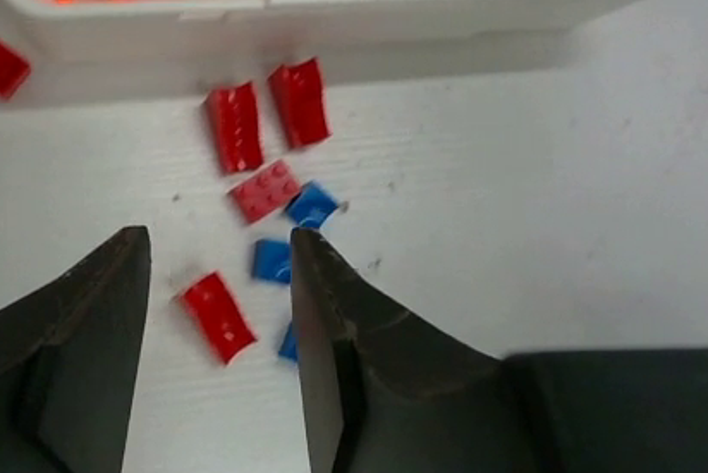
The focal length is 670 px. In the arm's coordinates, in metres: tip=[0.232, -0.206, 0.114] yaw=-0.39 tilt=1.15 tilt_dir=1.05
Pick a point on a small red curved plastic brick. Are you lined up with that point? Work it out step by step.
Small red curved plastic brick: at (210, 303)
Where the gripper would land if it went straight down: (160, 281)
Gap right in the image: about 0.017 m
Gap up in the image: about -0.009 m
Image right, in the arm's axes = (cos(yaw), sin(yaw)) = (cos(-0.39), sin(-0.39)) = (0.925, -0.380)
Image up, in the arm's axes = (-sin(yaw), cos(yaw)) = (0.380, 0.925)
Move = gap right * image right + gap up * image up = 0.017 * (0.925, -0.380) + (-0.009) * (0.380, 0.925) = (0.012, -0.015) m
New position = tip + move = (0.232, -0.206) + (0.012, -0.015) = (0.244, -0.221) m
Length of the move = sqrt(0.012^2 + (-0.015)^2) = 0.019 m
Lined up (within 0.02 m)? 0.019 < 0.02, so yes
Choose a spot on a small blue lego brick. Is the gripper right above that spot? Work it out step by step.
Small blue lego brick: at (313, 205)
Where the gripper would land if it went straight down: (160, 281)
Gap right in the image: about 0.060 m
Gap up in the image: about 0.030 m
Image right, in the arm's axes = (cos(yaw), sin(yaw)) = (cos(-0.39), sin(-0.39)) = (0.925, -0.380)
Image up, in the arm's axes = (-sin(yaw), cos(yaw)) = (0.380, 0.925)
Move = gap right * image right + gap up * image up = 0.060 * (0.925, -0.380) + 0.030 * (0.380, 0.925) = (0.067, 0.005) m
New position = tip + move = (0.232, -0.206) + (0.067, 0.005) = (0.299, -0.201) m
Length of the move = sqrt(0.067^2 + 0.005^2) = 0.067 m
Lined up (within 0.02 m)? 0.067 >= 0.02, so no
